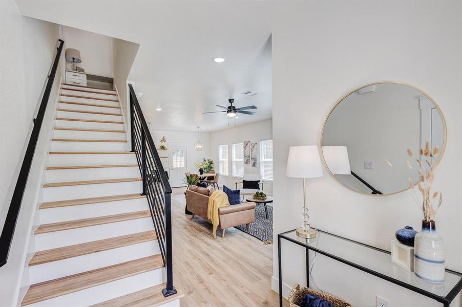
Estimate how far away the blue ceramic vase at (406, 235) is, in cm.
127.6
